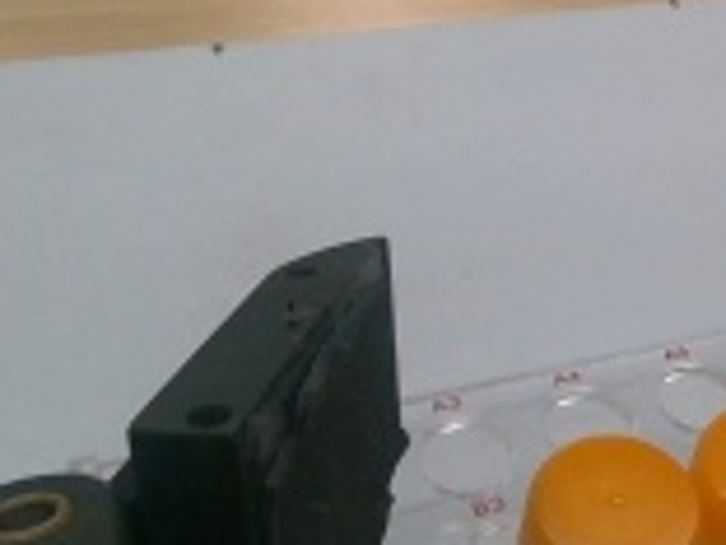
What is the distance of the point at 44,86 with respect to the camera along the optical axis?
39.5 cm

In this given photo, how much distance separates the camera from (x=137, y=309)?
312 mm

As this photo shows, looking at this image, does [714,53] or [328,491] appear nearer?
[328,491]

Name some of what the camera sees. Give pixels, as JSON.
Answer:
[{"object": "clear plastic rack", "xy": [625, 374]}]

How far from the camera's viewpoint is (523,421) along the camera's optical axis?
188 millimetres

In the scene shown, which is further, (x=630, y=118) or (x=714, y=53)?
(x=714, y=53)

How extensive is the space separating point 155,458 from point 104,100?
33.2 centimetres

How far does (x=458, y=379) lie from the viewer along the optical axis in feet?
0.942

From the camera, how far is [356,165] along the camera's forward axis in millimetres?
361

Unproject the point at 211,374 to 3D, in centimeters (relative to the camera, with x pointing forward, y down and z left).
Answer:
(8.0, 0.8, 1.1)

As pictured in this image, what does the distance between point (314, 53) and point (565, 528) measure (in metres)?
0.324

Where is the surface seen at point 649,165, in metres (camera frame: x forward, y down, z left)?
(0.359, -0.039, -0.104)

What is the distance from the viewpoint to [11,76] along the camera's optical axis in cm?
40.0

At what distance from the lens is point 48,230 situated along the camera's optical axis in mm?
338

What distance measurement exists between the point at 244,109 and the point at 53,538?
0.325 metres

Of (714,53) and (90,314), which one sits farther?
(714,53)

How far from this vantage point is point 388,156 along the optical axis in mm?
364

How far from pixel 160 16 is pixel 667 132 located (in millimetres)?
228
